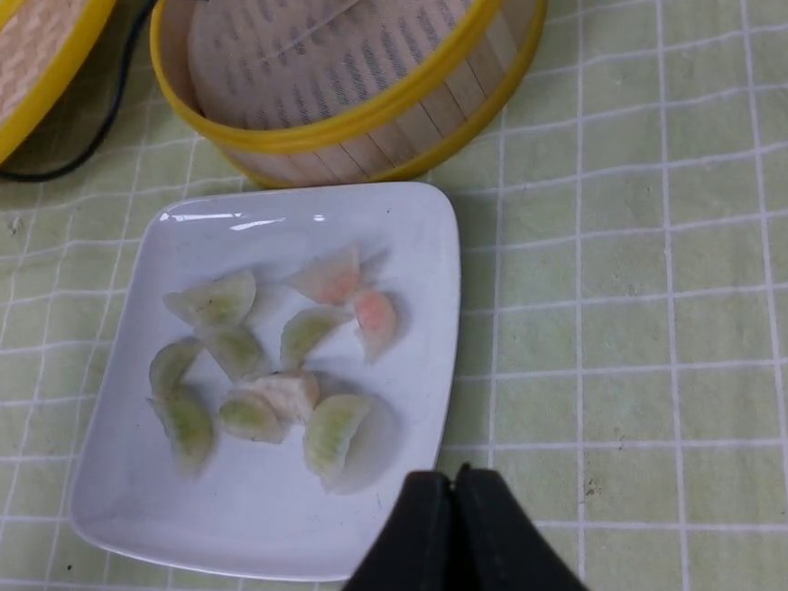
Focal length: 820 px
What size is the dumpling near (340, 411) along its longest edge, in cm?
Roughly 4.7 centimeters.
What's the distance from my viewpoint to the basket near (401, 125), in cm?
Roughly 47.8 centimeters.
